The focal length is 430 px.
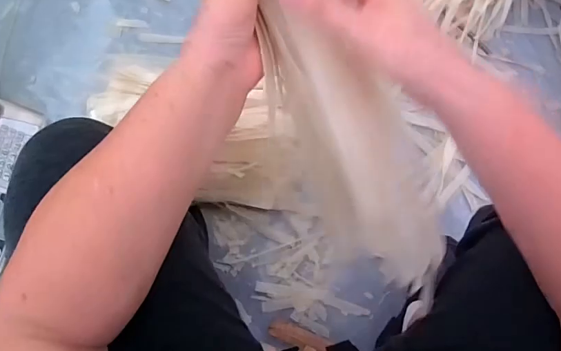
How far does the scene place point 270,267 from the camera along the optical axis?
724 mm

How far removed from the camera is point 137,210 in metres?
0.23

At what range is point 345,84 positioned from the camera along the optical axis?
0.27 m

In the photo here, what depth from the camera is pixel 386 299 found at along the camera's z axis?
2.327ft

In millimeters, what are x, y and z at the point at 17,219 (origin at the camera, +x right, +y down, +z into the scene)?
(-200, 33, 275)

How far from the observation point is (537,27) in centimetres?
84.2

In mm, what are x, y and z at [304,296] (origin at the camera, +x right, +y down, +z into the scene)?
(40, 213, 722)

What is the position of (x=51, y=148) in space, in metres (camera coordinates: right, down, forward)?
(-0.181, -0.020, 0.297)

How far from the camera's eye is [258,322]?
0.70 m

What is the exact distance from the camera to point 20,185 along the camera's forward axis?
281 mm

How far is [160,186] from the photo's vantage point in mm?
239

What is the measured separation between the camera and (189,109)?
249 millimetres
